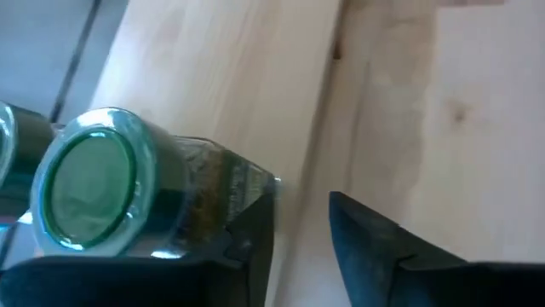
camera distance difference pixel (294, 52) vs the green-lidded spice jar located at (94, 192):
12 cm
pixel (517, 58)/pixel (35, 218) closer to camera:
pixel (35, 218)
farther of pixel (295, 241) and pixel (95, 245):
pixel (295, 241)
pixel (143, 233) camera depth:
7 cm
pixel (462, 199) z-depth:
18 cm
